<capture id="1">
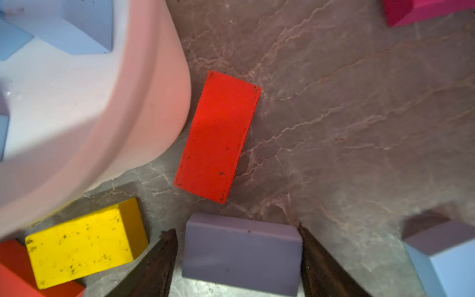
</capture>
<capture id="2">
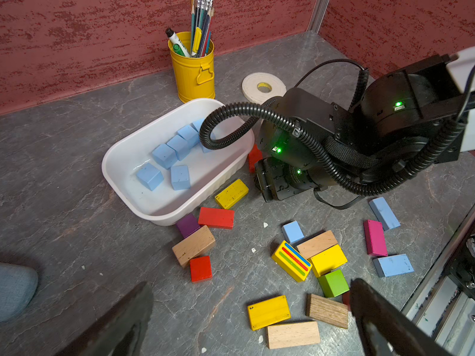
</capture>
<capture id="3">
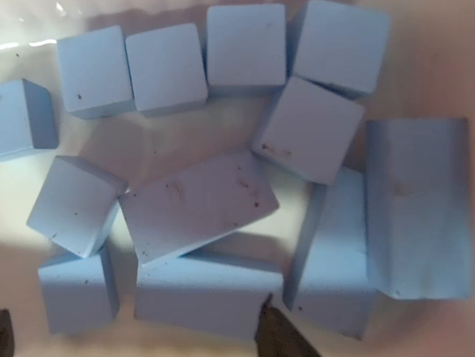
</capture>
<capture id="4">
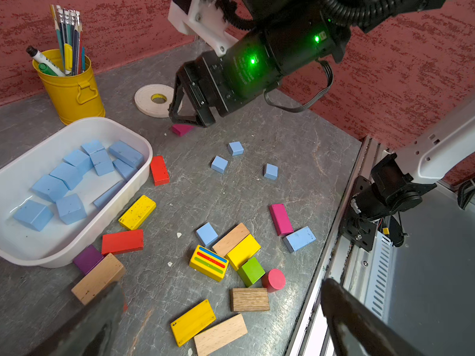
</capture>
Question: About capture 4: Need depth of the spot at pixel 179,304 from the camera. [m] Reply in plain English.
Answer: The estimated depth of the spot at pixel 179,304 from the camera is 0.299 meters.

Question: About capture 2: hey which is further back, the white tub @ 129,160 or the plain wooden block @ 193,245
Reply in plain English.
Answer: Between the white tub @ 129,160 and the plain wooden block @ 193,245, the greater distance from the camera belongs to the white tub.

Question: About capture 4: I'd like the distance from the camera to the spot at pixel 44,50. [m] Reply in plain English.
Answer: The distance between the camera and the spot at pixel 44,50 comes out to 0.417 meters.

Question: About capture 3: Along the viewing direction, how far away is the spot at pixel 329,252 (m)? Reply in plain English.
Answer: The distance between the camera and the spot at pixel 329,252 comes out to 0.169 meters.

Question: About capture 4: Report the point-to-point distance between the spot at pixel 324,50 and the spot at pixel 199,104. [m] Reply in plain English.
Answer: The spot at pixel 324,50 and the spot at pixel 199,104 sit about 0.131 meters from each other.

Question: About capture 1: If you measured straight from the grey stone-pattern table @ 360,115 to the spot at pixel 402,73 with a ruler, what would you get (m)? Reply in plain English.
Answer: The real-world distance between the grey stone-pattern table @ 360,115 and the spot at pixel 402,73 is approximately 0.031 meters.

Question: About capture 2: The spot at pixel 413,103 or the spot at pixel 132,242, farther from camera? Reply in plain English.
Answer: Of the spot at pixel 413,103 and the spot at pixel 132,242, the one farther from the camera is the spot at pixel 132,242.

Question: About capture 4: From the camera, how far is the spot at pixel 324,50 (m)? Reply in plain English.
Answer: The range from the camera to the spot at pixel 324,50 is 0.184 meters.

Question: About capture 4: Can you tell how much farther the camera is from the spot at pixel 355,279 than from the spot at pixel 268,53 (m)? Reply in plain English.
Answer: Along the optical axis, the spot at pixel 355,279 lies beyond the spot at pixel 268,53 by 0.209 meters.

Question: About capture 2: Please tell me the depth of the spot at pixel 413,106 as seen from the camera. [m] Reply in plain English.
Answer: The camera sees the spot at pixel 413,106 at a depth of 0.154 meters.

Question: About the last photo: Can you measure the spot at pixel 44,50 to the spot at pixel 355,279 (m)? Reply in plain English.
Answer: Taking depth into account, the spot at pixel 44,50 and the spot at pixel 355,279 are 0.802 meters apart.

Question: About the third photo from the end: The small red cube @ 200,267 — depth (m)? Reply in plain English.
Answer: The distance from the camera to the small red cube @ 200,267 is 0.300 meters.

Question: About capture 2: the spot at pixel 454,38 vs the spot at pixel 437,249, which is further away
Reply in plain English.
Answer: Of the spot at pixel 454,38 and the spot at pixel 437,249, the camera is farther from the spot at pixel 454,38.

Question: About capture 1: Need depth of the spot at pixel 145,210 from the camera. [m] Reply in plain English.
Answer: From where the picture was taken, the spot at pixel 145,210 is about 0.104 meters away.

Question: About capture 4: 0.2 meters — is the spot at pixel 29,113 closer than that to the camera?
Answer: no

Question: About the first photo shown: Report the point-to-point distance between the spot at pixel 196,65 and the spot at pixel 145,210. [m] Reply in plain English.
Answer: Straight-line distance, the spot at pixel 196,65 to the spot at pixel 145,210: 0.090 meters.

